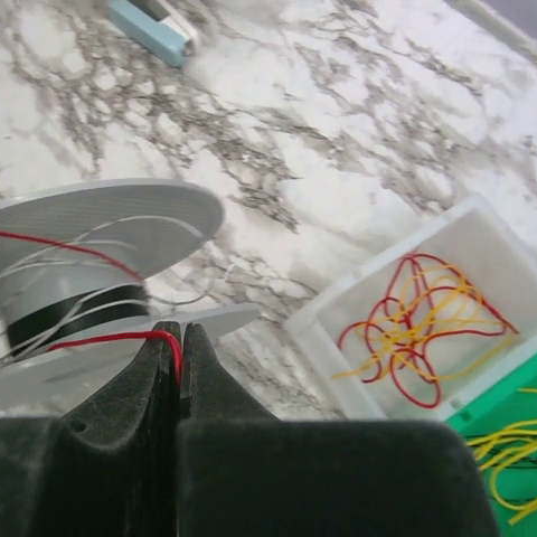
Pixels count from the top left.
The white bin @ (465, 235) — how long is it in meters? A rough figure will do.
0.18
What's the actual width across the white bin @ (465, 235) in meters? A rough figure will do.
0.12
